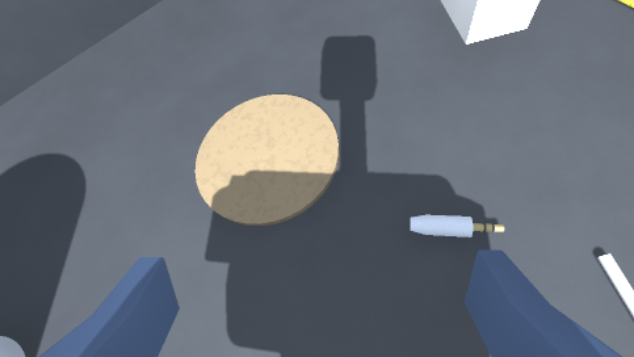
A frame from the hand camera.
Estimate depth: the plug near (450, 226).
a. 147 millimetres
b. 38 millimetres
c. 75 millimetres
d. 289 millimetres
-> a
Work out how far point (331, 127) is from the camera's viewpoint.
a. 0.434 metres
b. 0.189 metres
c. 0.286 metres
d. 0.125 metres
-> b
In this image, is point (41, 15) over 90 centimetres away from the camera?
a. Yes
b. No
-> b
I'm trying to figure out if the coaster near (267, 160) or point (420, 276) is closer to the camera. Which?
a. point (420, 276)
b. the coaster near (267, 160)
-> a
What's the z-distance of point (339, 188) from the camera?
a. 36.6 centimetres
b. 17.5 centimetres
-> b
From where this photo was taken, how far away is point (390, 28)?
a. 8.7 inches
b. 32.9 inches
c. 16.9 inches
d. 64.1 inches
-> a
